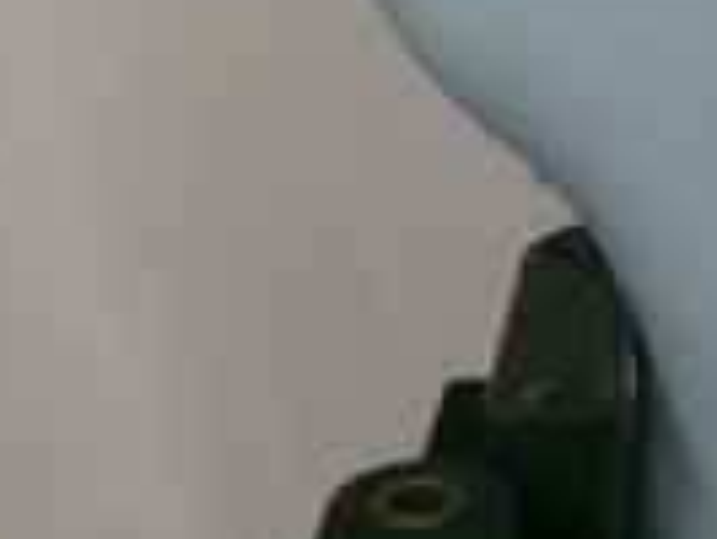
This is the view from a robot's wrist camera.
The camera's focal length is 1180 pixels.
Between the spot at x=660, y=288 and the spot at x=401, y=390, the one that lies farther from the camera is the spot at x=401, y=390.
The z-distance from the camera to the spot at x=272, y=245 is 224 millimetres.
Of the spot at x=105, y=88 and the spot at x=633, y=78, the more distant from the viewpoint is the spot at x=105, y=88.
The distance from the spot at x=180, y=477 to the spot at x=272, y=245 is 44 millimetres.
